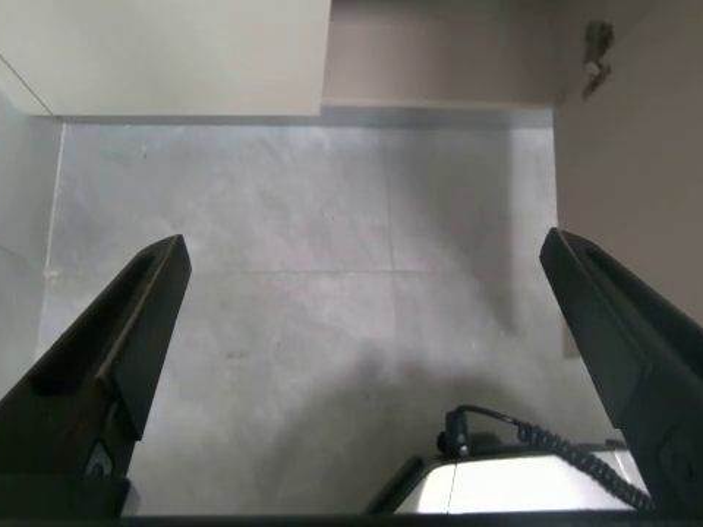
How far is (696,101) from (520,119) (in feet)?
1.11

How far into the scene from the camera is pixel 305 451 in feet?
2.29

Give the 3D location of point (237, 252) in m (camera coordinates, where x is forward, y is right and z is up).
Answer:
(0.759, -0.183, 0.018)

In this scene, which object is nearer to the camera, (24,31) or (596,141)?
(24,31)

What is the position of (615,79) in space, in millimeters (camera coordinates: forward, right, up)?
(625, 341, 237)

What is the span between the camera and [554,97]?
0.75m

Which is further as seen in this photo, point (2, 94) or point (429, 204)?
point (429, 204)

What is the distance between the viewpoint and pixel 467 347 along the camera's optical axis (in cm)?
76.5

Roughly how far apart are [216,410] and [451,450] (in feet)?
1.18

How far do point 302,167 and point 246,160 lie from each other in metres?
0.10

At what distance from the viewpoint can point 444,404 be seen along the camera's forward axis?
0.74 meters

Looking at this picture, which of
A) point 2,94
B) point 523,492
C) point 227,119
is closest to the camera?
point 523,492

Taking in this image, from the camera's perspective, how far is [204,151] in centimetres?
79.4

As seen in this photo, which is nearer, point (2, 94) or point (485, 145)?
point (2, 94)

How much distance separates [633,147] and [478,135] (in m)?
0.30

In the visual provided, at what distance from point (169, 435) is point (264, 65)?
1.752 feet

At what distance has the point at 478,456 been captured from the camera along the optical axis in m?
0.50

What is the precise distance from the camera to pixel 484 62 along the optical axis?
0.75m

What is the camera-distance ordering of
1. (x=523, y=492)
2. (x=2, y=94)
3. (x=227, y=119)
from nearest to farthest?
(x=523, y=492)
(x=2, y=94)
(x=227, y=119)

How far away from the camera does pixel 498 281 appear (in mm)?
797

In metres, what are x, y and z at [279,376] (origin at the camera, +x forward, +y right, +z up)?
(0.719, -0.111, -0.173)

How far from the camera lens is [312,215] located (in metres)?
0.79

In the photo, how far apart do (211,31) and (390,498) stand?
1.809ft
